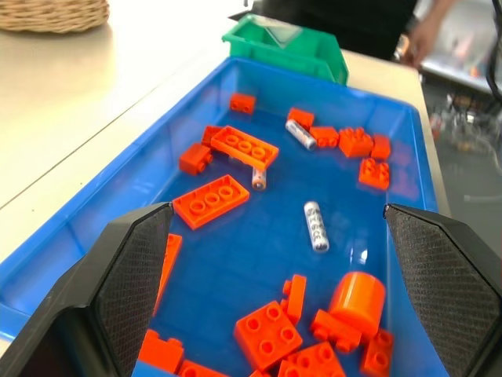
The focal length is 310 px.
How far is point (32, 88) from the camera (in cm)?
35.6
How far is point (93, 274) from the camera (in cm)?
6.1
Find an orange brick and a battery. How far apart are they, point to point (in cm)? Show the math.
Orange brick: at (267, 337), depth ≈ 18.0 cm
Battery: at (319, 241), depth ≈ 24.2 cm
Gap in the image plane ≈ 6.4 cm
Depth gap = 24.2 − 18.0 = 6.2 cm
Total distance = √(gap in the image plane² + depth gap²) = √(6.4² + 6.2²) = 8.9 cm
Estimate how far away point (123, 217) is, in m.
0.08
